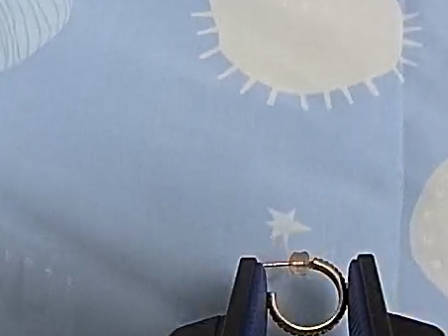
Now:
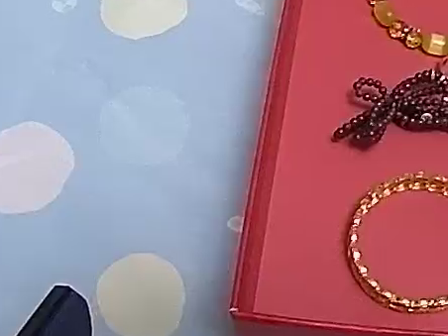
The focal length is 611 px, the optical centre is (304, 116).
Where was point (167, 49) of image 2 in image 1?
out of view
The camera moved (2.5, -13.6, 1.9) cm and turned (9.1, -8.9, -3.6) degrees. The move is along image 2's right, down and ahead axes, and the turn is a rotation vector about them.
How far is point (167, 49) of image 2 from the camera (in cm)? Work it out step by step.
Match in image 1: out of view, so can't triangulate
Depth ≈ 28.7 cm
